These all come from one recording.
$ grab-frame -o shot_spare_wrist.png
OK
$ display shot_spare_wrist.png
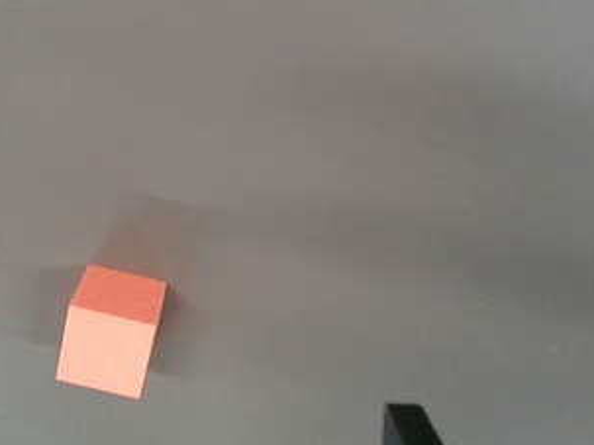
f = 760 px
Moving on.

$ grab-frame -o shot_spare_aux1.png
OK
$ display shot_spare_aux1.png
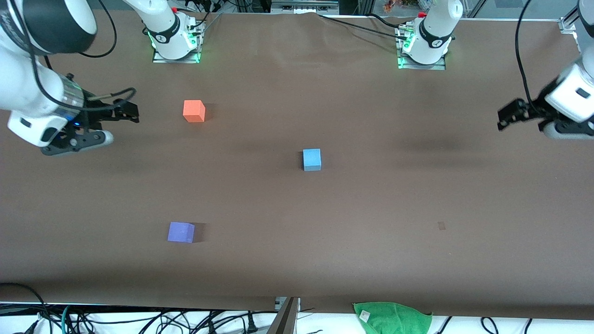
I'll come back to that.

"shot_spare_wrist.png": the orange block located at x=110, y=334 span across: 2.5 in
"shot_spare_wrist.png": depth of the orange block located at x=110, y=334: 20.2 in
